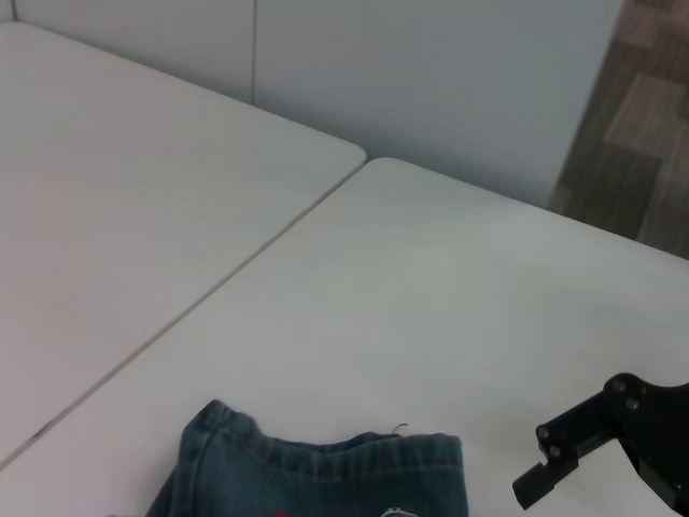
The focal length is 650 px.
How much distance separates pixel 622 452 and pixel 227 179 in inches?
17.55

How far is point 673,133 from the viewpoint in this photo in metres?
2.654

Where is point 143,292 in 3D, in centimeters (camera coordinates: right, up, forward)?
(-15.8, -2.5, 53.8)

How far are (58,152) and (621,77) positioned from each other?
116.43 inches

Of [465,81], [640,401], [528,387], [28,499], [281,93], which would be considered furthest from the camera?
[281,93]

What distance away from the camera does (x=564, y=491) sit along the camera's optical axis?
429 millimetres

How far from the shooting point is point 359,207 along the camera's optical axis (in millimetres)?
674

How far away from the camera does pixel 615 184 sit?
7.475 ft

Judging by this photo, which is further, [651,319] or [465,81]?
[465,81]

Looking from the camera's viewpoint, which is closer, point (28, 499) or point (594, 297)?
point (28, 499)

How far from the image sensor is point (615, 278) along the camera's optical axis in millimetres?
619

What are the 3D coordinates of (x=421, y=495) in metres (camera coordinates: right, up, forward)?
(0.050, -0.139, 0.391)

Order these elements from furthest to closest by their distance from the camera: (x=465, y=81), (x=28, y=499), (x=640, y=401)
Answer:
(x=465, y=81), (x=28, y=499), (x=640, y=401)

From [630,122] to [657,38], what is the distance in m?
1.223

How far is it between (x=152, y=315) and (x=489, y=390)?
26.6cm

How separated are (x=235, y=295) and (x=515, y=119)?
365mm

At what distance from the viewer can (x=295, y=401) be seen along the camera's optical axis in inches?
18.32

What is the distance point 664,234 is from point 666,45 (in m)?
1.914

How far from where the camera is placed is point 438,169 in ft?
2.551

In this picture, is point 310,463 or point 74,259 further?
point 74,259

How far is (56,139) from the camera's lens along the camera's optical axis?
0.716 m

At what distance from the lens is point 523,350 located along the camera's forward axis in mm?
529

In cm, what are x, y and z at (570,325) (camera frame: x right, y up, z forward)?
(19.7, -5.4, 55.8)
